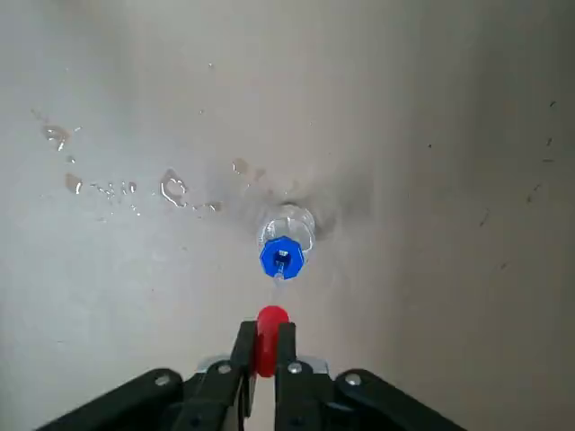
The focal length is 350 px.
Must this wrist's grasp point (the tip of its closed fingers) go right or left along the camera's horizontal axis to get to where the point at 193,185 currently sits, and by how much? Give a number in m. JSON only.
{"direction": "left", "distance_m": 0.097}

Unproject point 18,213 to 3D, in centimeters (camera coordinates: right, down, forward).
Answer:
(-32.0, -0.4, 40.8)

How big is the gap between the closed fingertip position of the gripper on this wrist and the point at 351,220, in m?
0.242

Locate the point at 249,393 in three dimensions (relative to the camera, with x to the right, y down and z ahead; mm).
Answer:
(-14, 62, 122)

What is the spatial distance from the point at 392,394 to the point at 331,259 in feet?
0.974

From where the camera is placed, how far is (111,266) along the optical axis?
41.4cm

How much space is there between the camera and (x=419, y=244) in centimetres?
37.9

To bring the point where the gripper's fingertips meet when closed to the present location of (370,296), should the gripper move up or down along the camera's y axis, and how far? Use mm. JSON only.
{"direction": "down", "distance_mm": 37}

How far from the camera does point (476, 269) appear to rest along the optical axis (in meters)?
0.380

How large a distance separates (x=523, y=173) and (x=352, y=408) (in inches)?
13.98

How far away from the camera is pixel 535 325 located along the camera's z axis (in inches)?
15.31

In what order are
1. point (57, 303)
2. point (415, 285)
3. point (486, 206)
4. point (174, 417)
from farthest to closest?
point (57, 303), point (415, 285), point (486, 206), point (174, 417)

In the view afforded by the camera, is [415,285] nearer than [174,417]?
No

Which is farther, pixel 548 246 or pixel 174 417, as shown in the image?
pixel 548 246

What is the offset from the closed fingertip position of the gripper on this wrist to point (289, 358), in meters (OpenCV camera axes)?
(0.009, -0.007, -0.040)

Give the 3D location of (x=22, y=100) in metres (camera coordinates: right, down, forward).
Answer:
(-0.292, -0.129, 0.379)

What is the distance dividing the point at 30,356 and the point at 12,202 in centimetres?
20.6

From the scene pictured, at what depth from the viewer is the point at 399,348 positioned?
408 mm

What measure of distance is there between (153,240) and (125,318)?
11.2 cm

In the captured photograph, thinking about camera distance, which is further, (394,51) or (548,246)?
(548,246)

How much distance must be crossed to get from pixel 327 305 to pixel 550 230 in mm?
251

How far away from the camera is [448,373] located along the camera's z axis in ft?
1.344

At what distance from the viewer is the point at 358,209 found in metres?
0.376

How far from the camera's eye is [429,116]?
1.148ft

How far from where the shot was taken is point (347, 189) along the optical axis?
372mm

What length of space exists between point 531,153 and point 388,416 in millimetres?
363

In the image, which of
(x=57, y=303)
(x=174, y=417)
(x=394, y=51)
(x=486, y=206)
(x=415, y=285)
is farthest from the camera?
(x=57, y=303)
